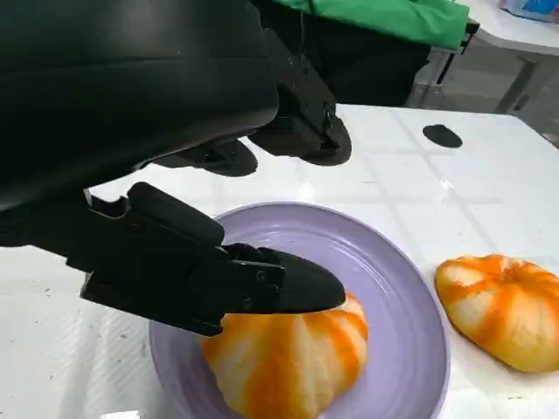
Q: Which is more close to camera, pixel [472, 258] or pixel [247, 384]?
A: Pixel [247, 384], by the look of it.
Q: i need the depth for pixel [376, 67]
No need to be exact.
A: Maybe 28 inches.
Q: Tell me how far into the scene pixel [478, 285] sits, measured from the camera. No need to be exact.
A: Roughly 10 inches from the viewpoint.
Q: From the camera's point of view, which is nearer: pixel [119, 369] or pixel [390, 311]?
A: It's pixel [119, 369].
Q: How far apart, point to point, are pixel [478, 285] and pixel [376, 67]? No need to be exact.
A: Estimated: 23 inches.
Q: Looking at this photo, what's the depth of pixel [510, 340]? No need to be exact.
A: Roughly 9 inches from the viewpoint.
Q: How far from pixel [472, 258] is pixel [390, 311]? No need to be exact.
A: I get 4 inches.
